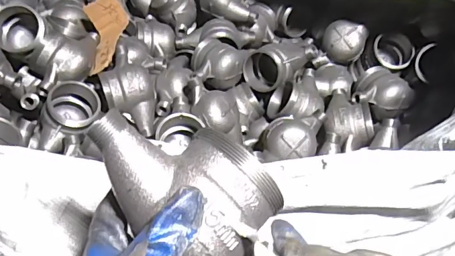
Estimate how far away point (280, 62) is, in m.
0.741
